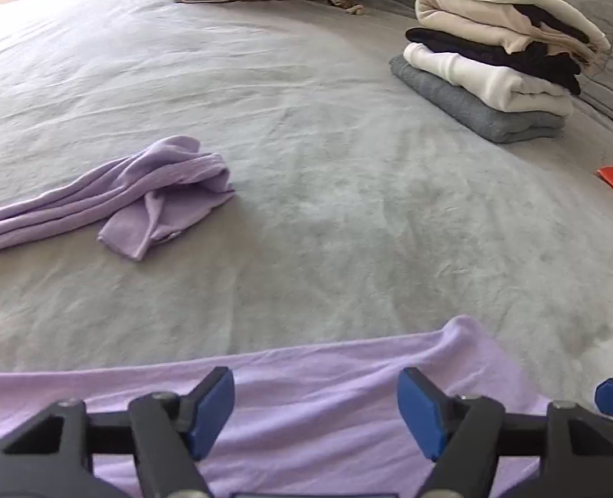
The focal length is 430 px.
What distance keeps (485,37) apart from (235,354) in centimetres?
42.6

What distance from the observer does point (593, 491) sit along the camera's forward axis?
52mm

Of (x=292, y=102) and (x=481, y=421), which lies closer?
(x=481, y=421)

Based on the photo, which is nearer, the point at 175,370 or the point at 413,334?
the point at 175,370

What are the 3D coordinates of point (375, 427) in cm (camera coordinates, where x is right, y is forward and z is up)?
(3.0, 17.5, -7.7)

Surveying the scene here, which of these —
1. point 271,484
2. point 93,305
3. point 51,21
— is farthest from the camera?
point 51,21

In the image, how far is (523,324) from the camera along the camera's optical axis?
23.2cm

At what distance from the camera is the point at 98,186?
9.99 inches

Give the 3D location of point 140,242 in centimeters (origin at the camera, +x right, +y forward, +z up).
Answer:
(-9.6, 23.9, 0.5)

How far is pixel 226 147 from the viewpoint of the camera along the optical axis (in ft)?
1.132

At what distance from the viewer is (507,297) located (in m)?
0.248

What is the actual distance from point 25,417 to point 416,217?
0.266 m

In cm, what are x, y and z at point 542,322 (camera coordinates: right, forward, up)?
(14.3, 23.3, -4.3)

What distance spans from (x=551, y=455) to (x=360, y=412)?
0.123m

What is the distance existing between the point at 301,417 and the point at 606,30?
75.2 cm

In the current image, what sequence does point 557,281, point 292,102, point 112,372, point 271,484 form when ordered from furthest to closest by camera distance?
point 292,102 → point 557,281 → point 112,372 → point 271,484

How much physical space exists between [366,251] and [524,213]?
0.158 m

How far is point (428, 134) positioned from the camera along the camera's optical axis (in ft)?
1.371

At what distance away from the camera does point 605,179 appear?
0.410 m

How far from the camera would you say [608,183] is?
406 millimetres

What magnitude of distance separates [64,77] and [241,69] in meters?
0.226

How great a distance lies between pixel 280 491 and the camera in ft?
0.488

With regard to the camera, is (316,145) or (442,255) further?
(316,145)
